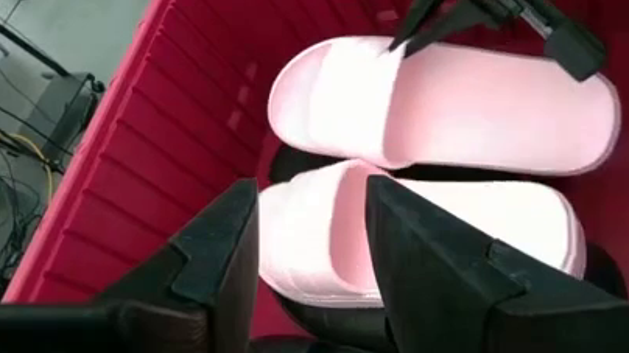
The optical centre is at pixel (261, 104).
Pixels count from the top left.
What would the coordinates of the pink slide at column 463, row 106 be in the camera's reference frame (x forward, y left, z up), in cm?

(37.2, -15.0, -0.1)

